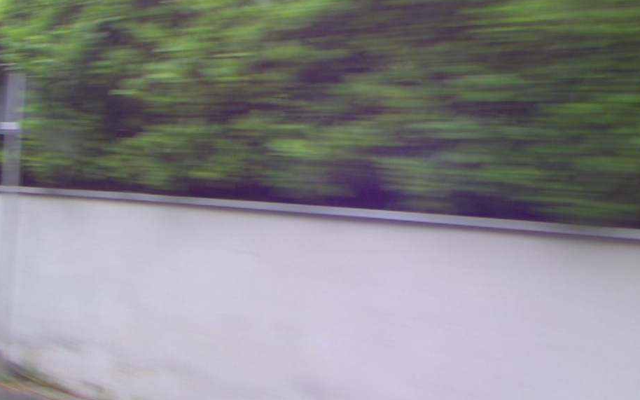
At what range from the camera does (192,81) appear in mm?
5056

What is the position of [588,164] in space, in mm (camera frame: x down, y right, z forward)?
(-181, 1390, 3487)

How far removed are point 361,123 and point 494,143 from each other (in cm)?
111

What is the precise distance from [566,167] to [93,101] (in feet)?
13.0

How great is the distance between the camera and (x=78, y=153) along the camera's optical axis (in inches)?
249

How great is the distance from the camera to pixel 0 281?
7.18 m

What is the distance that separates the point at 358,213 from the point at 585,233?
65.6 inches

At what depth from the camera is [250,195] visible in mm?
5926

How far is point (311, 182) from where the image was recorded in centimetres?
467

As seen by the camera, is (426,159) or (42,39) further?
(42,39)

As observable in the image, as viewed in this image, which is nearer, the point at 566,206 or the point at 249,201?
the point at 566,206

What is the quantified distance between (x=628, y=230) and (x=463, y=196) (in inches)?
38.8

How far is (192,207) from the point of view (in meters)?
5.40

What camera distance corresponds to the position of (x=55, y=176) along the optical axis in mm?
6482

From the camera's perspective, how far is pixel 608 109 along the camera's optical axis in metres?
3.36

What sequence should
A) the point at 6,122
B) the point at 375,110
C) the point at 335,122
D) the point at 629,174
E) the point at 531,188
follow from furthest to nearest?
the point at 6,122 → the point at 335,122 → the point at 375,110 → the point at 531,188 → the point at 629,174

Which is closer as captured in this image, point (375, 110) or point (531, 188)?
point (531, 188)

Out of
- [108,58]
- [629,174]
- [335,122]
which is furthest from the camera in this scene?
[108,58]

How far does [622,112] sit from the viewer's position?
3435 millimetres

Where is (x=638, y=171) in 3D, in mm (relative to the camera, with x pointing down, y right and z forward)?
(-138, 1586, 3318)

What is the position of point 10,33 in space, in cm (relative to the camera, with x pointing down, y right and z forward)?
(-131, -257, 629)

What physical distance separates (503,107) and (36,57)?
13.6 feet

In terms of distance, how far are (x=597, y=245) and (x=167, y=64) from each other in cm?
341
